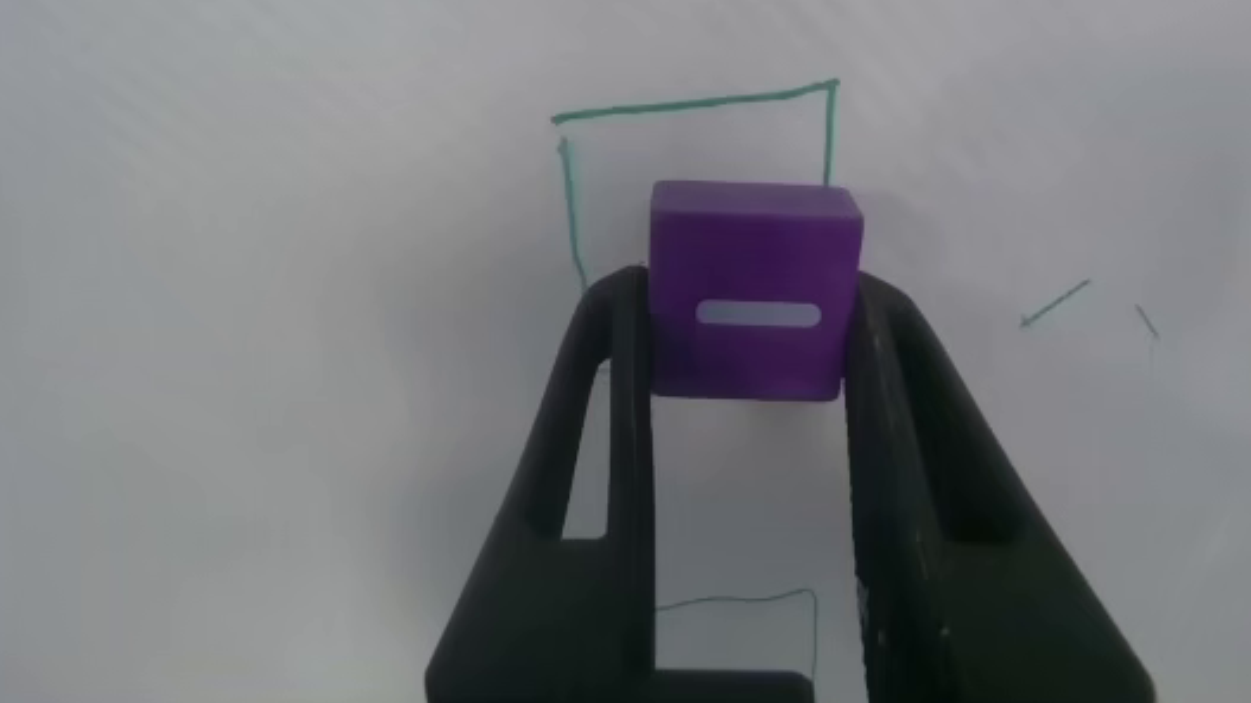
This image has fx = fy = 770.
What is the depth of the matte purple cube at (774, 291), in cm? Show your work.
Real span ≈ 2.9 cm
Opposite edges: (648, 287), (852, 294)
Span in the image = √((852 - 648)² + (294 - 287)²) = 204 px
Distance = focal length · real span / span in the image = 770 · 2.9 / 204 = 10.9 cm
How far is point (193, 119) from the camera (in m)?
0.12
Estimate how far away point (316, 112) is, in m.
0.12
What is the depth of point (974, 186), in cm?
13.3
